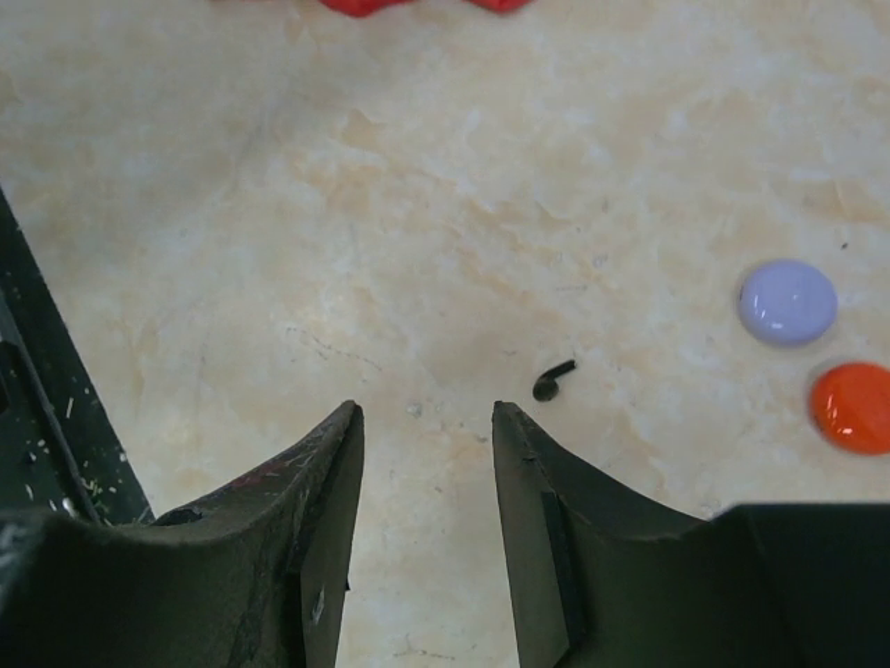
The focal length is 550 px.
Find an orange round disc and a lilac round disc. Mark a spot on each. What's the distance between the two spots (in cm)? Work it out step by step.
Orange round disc: at (851, 397), depth ≈ 28.0 cm
Lilac round disc: at (786, 299), depth ≈ 29.7 cm
Gap in the image plane ≈ 5.7 cm
Depth gap = 29.7 - 28.0 = 1.7 cm
Total distance = √(gap in the image plane² + depth gap²) = √(5.7² + 1.7²) = 5.9 cm
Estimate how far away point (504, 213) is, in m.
0.353
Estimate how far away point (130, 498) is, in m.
0.334
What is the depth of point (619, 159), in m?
0.355
